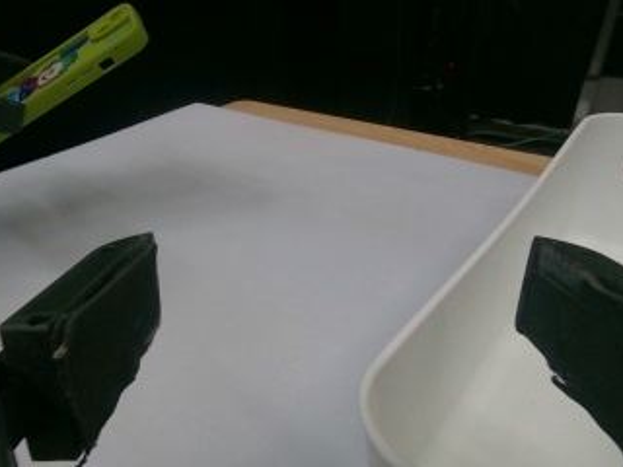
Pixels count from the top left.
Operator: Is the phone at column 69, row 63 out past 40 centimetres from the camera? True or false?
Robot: false
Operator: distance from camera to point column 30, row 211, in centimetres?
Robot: Roughly 41.5 centimetres.
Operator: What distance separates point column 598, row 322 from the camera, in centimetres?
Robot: About 7.4 centimetres from the camera.
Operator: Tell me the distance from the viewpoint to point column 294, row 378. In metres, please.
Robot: Around 0.234 metres.
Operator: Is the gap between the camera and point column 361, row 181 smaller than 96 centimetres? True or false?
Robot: true
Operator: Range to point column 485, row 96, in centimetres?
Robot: I'd say 212.0 centimetres.
